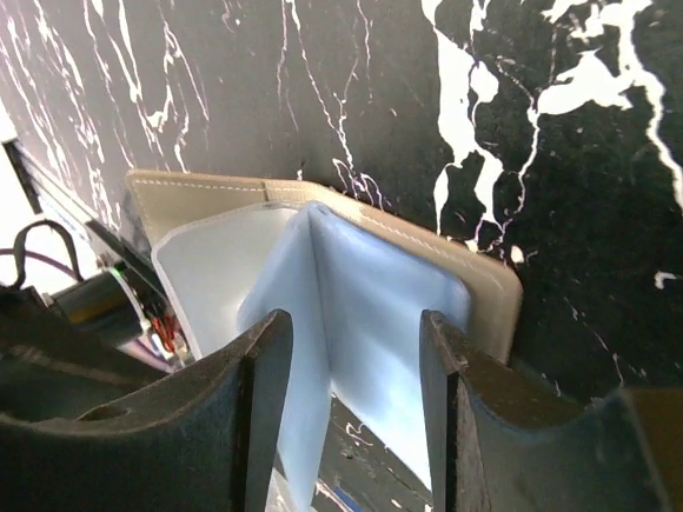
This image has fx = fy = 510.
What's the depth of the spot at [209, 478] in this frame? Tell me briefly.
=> The distance between the lens and the spot at [209, 478] is 77 mm.
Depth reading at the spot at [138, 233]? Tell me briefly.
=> From where the picture was taken, the spot at [138, 233] is about 383 mm away.
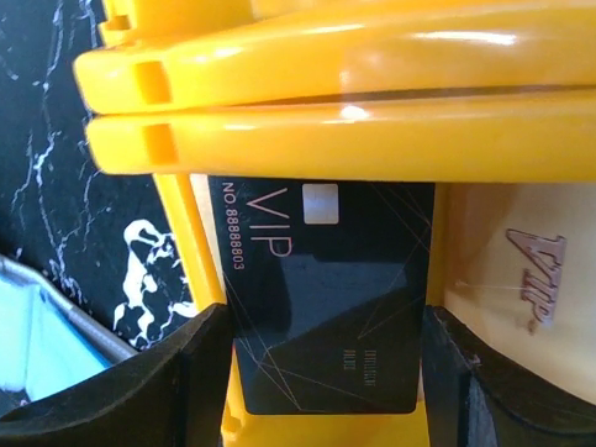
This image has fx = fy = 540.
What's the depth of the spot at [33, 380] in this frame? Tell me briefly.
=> The distance between the lens and the spot at [33, 380] is 317 mm.
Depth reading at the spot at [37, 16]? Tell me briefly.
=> From where the picture was taken, the spot at [37, 16] is about 211 mm away.
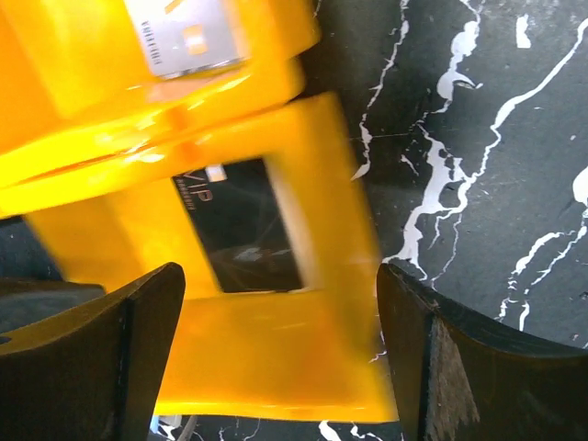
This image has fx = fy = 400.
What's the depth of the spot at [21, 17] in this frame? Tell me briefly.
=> The distance between the lens and the spot at [21, 17] is 191 mm.
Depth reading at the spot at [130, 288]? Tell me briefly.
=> From where the picture was taken, the spot at [130, 288] is about 114 mm away.
